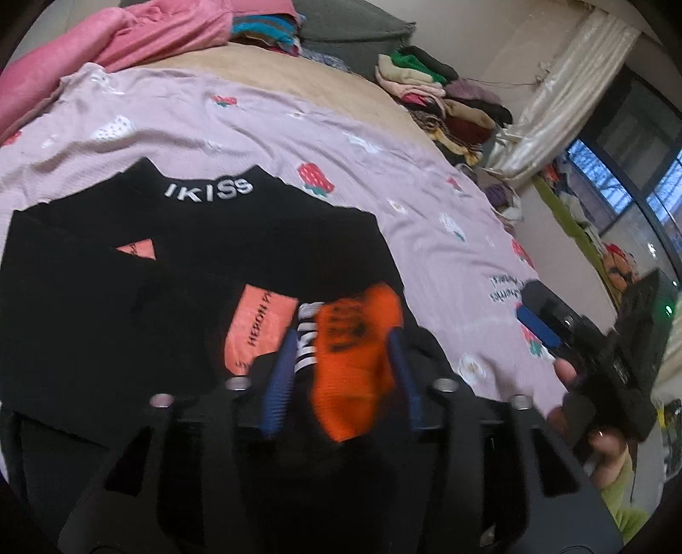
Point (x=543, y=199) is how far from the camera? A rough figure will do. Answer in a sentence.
The estimated depth of point (x=543, y=199) from the camera is 142 centimeters.
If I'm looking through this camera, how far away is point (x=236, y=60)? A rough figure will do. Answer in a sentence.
Point (x=236, y=60) has a depth from the camera of 67 centimeters.
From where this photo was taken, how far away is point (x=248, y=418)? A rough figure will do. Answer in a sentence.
Point (x=248, y=418) appears at a camera distance of 6 centimeters.
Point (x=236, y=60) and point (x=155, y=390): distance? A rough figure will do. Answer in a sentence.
The vector from point (x=236, y=60) to point (x=155, y=390) has a length of 105 centimeters.
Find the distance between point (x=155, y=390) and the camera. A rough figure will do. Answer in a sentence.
The camera sees point (x=155, y=390) at a depth of 11 centimeters.
